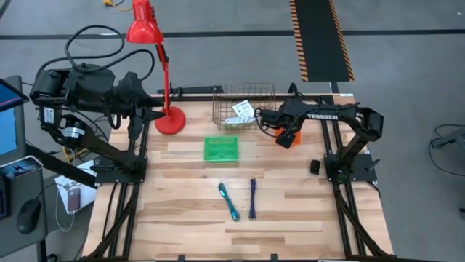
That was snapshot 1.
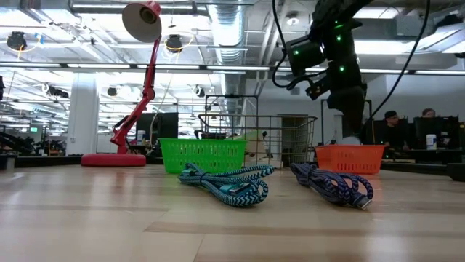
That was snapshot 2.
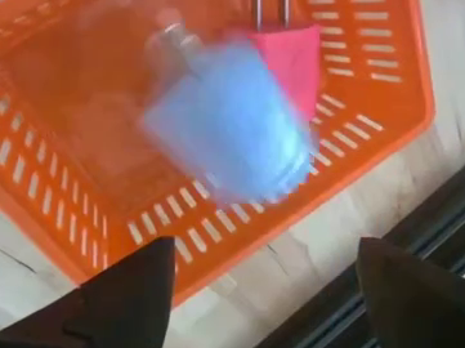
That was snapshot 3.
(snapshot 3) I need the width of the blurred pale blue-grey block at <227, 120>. approx. 2.5 inches
